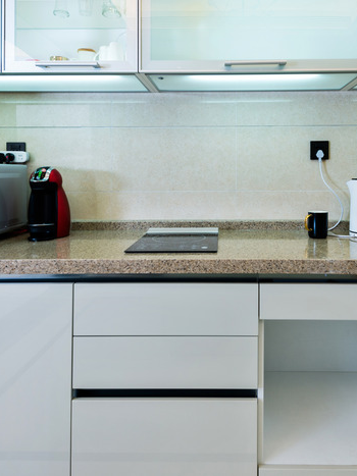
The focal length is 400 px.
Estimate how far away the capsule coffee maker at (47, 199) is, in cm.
155.6
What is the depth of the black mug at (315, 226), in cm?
162.1
